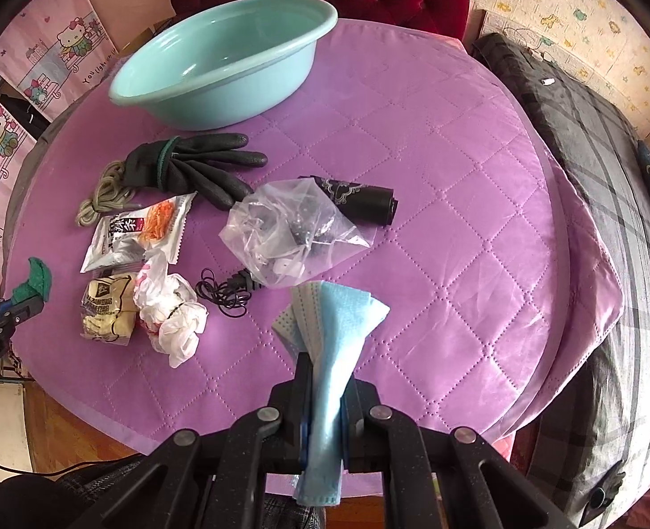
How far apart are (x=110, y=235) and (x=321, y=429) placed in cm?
26.5

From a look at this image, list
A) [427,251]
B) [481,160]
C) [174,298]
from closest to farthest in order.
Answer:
[174,298], [427,251], [481,160]

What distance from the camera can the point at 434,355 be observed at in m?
0.18

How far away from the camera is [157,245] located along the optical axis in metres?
0.20

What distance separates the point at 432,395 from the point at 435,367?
2.1cm

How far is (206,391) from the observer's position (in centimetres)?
18.4

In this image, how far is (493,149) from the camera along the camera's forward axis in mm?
234

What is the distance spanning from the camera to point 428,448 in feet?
0.20

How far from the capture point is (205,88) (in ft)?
0.61

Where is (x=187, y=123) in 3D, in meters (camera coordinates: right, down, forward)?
(-0.146, -0.155, 0.240)

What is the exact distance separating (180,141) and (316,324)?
0.24m

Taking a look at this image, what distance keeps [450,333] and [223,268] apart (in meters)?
0.18

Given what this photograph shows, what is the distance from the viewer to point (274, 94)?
243 mm

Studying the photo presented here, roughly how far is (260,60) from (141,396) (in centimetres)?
30.1

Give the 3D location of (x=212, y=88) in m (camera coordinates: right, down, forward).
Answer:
(-0.097, -0.157, 0.190)

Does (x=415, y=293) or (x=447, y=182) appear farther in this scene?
(x=447, y=182)

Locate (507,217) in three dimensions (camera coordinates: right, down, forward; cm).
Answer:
(16.6, -4.7, 20.8)

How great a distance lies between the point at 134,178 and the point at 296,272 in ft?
0.66

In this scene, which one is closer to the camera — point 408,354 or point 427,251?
point 408,354

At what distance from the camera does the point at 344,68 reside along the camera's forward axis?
294 mm

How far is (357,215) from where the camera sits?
0.649ft

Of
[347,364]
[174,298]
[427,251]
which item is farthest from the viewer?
[427,251]
